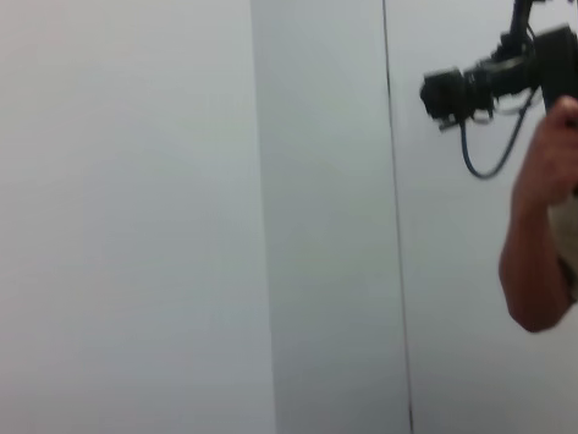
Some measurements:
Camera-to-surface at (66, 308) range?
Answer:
0.77 m.
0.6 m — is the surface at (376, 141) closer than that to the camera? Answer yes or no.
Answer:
No.
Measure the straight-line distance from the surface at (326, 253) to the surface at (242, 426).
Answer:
0.52 m.
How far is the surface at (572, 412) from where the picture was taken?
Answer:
1.27 m.
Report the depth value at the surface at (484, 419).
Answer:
1.27 m.
